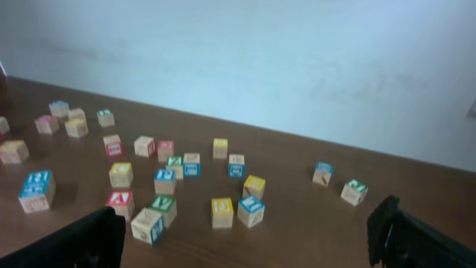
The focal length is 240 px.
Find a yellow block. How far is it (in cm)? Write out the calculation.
Location: (222, 205)
Endpoints: (212, 206), (232, 206)
Span in pixels = 232 − 212 = 20 px
Actual span ≈ 3.1 cm
Distance from the camera = focal length × actual span / span in pixels = 240 × 3.1 / 20 = 37.2 cm
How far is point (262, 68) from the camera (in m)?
0.618
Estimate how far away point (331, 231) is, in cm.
38.2
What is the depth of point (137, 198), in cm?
40.8
